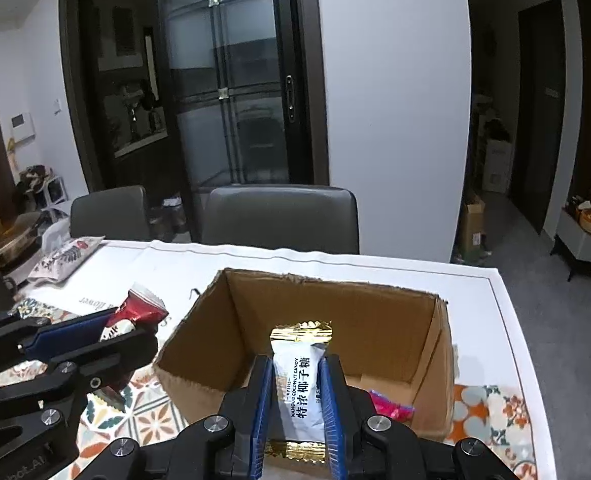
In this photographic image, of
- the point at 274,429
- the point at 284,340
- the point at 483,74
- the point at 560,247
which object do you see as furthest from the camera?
the point at 483,74

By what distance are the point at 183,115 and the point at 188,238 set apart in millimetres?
1075

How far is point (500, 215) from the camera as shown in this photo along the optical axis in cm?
240.2

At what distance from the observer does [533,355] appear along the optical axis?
1.088m

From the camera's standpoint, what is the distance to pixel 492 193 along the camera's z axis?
2.882m

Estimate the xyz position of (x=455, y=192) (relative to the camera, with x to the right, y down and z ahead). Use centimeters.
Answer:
(68.8, -22.1, 122.0)

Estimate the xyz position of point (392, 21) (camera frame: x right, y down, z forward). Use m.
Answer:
(0.365, -0.860, 0.947)

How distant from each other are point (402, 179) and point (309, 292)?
1096 millimetres

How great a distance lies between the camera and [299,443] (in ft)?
0.305

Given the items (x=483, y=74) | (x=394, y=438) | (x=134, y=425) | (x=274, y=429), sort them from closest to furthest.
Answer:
(x=394, y=438) → (x=274, y=429) → (x=134, y=425) → (x=483, y=74)

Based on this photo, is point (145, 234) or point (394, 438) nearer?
point (394, 438)

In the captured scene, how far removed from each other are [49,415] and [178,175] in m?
1.736

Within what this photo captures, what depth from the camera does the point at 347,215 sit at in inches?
25.66

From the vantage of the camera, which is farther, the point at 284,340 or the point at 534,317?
the point at 534,317

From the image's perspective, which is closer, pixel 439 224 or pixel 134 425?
pixel 134 425

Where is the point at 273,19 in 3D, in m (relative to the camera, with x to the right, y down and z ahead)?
(-0.095, -0.997, 1.141)

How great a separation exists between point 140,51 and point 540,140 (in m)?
3.724

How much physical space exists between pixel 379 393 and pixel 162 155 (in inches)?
101.21

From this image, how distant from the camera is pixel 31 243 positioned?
26.89 inches

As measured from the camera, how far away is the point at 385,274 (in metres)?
0.558

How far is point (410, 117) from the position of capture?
112.7 centimetres

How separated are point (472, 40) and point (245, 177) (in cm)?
125.9

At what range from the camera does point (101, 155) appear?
1739 millimetres
